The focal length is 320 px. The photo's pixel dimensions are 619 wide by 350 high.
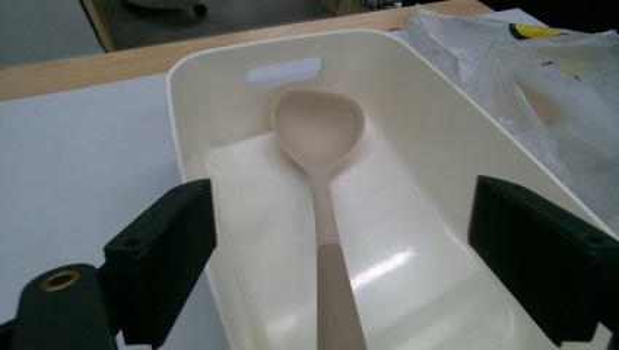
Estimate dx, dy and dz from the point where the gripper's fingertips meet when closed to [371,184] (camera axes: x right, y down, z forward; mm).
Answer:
(47, 1, 178)

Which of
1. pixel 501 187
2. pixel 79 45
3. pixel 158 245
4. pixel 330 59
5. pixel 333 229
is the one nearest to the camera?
pixel 158 245

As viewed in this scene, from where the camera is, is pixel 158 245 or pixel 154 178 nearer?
pixel 158 245

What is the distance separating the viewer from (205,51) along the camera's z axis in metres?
0.235

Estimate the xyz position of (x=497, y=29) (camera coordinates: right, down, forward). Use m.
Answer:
(0.243, -0.189, 0.408)

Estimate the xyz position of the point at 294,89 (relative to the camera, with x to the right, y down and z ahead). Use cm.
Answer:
(-1.4, -7.8, 29.0)

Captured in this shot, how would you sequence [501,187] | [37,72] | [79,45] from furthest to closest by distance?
[79,45], [37,72], [501,187]

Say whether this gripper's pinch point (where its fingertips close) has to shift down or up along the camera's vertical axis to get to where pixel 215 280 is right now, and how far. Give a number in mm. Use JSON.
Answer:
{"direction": "down", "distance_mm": 39}

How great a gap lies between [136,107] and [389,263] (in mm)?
289

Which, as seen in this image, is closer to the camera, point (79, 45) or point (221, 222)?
point (221, 222)

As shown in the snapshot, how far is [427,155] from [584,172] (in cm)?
19.0

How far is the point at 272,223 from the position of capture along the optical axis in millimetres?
259

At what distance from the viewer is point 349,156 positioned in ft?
1.015

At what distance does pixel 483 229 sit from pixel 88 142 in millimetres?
329

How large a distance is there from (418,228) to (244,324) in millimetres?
157

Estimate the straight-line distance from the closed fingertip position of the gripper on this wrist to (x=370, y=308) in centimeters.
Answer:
14.6

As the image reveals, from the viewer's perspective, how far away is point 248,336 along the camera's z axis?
19.5 cm

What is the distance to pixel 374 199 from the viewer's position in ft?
0.925

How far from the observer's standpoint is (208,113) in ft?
0.889

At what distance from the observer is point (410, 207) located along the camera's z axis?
27.9cm

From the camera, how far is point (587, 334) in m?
0.067

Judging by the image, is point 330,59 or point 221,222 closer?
point 221,222

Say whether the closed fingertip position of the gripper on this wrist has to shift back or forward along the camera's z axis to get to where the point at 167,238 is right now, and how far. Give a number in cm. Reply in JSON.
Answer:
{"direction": "back", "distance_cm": 4.2}

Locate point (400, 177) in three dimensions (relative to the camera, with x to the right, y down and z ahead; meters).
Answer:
(0.086, 0.002, 0.300)

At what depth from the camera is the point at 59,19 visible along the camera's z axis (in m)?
1.106

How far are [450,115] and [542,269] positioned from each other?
0.651 feet

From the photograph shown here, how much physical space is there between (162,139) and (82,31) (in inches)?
48.31
